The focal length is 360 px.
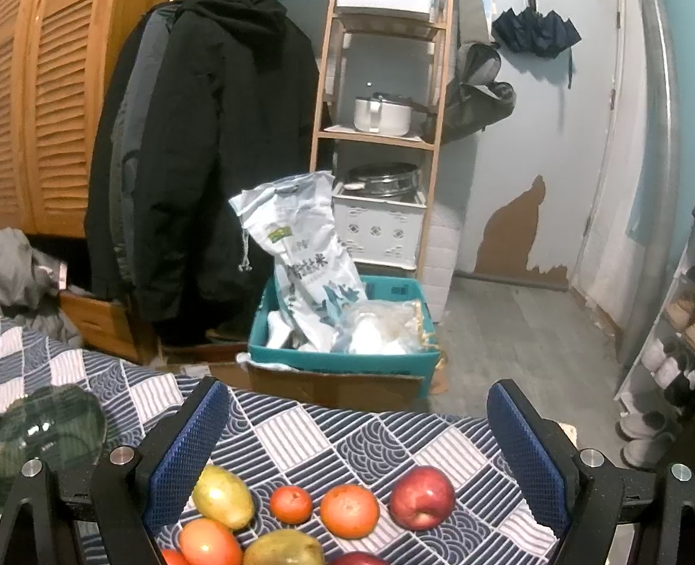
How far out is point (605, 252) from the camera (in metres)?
1.415

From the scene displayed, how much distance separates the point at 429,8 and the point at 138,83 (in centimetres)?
62.9

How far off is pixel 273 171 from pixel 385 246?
1.028 ft

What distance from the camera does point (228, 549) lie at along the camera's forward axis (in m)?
0.243

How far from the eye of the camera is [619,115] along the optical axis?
118.6 centimetres

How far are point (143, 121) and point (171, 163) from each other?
0.123 m

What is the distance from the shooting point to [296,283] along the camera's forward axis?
26.18 inches

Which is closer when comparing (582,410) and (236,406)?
(236,406)

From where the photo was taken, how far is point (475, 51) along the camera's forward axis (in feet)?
2.280

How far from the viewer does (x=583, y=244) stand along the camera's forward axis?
155.9 centimetres

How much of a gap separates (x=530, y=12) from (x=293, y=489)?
66.95 inches

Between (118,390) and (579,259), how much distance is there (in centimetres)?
196.8

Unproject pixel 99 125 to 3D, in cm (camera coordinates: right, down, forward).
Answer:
(-56.7, -35.7, 60.8)

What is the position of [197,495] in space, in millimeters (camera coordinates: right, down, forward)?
(-153, 214, 290)

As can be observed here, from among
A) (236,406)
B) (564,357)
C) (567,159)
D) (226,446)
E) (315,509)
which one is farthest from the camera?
(567,159)

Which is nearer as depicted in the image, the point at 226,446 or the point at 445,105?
the point at 226,446

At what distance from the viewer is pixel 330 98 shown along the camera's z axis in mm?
939

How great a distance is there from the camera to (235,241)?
2.317 ft

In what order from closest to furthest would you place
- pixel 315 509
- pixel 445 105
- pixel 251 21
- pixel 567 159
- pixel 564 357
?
pixel 315 509 < pixel 251 21 < pixel 445 105 < pixel 564 357 < pixel 567 159

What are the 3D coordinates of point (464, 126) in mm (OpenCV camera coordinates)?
(289, -393, 800)

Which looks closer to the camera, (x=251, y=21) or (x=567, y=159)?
(x=251, y=21)

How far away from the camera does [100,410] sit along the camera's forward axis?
0.371m

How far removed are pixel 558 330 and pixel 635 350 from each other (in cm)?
37.5
